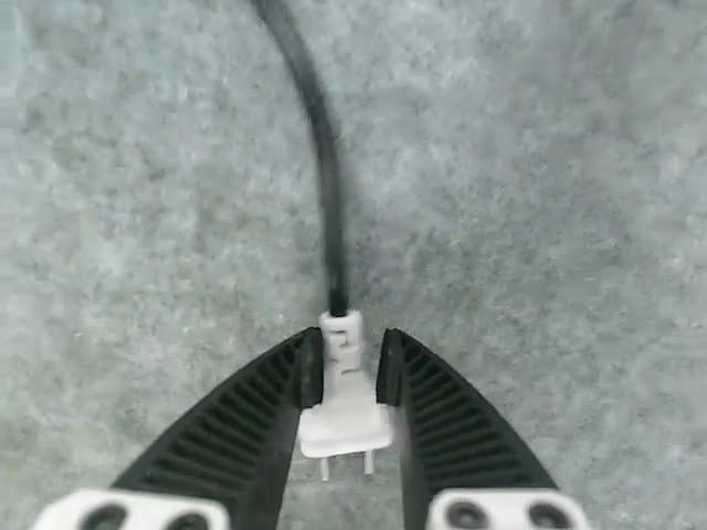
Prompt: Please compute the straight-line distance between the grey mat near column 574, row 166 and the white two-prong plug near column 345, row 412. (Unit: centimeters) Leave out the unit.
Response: 9.2

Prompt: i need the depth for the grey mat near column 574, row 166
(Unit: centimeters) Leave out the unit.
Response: 13.9

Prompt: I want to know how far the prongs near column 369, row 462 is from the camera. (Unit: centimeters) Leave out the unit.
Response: 14.6

